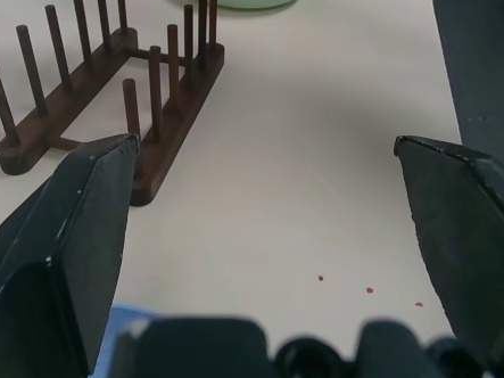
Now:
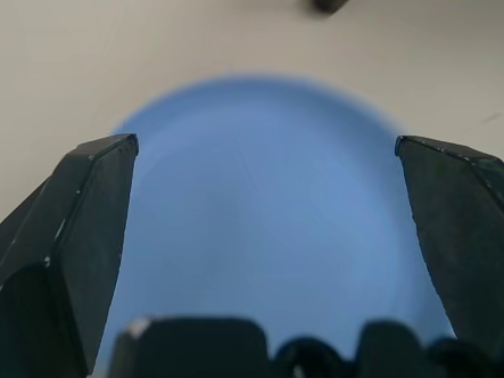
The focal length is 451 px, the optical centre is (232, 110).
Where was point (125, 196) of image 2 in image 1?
on the gripper
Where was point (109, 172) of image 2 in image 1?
on the gripper
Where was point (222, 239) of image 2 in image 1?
out of view
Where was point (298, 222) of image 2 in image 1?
out of view
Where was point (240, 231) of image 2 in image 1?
out of view
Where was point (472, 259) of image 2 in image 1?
on the gripper
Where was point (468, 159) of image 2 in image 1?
on the gripper
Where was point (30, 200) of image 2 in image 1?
on the gripper
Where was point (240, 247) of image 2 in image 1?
out of view
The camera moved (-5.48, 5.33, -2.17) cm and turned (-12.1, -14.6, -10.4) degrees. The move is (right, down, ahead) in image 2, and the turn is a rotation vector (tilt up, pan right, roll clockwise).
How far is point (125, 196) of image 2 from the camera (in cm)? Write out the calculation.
Match in image 1: it moves with the camera, so can't triangulate
Depth by eye ≈ 9.5 cm
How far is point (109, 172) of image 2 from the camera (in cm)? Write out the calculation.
Match in image 1: it moves with the camera, so can't triangulate
Depth by eye ≈ 8.4 cm
